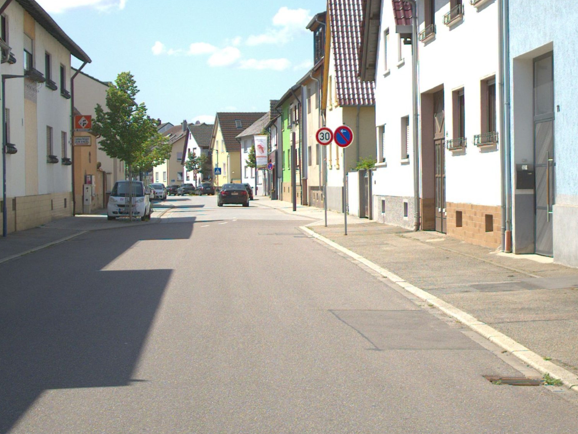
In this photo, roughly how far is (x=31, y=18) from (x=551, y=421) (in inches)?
1378

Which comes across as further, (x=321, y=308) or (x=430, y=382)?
(x=321, y=308)

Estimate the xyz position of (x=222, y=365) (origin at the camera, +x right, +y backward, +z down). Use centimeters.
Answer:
(-56, -1105, 123)

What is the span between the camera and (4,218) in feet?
116

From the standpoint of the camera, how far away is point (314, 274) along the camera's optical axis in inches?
843

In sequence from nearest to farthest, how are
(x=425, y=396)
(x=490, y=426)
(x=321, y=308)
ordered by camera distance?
(x=490, y=426) < (x=425, y=396) < (x=321, y=308)

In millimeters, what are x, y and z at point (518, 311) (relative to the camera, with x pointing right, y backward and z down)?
(2620, -15079, 1072)

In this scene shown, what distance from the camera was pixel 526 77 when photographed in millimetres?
23970

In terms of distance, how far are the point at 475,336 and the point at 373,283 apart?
6.36 m

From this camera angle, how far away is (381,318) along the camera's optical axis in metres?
14.7

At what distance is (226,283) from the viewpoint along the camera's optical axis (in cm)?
1920

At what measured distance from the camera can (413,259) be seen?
2438 cm

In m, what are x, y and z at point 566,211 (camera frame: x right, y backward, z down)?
(4.46, -21.19, -0.09)

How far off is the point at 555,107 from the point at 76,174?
3245 centimetres

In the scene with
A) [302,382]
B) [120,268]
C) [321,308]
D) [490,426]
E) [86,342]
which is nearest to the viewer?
[490,426]

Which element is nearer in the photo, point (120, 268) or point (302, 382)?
point (302, 382)

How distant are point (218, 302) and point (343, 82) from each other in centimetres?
4754

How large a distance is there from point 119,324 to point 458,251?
1311cm

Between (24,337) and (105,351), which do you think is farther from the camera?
(24,337)

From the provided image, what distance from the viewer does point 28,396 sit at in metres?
9.48

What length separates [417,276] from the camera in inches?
813

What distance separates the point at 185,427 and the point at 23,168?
32.0 metres

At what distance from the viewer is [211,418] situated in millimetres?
8534
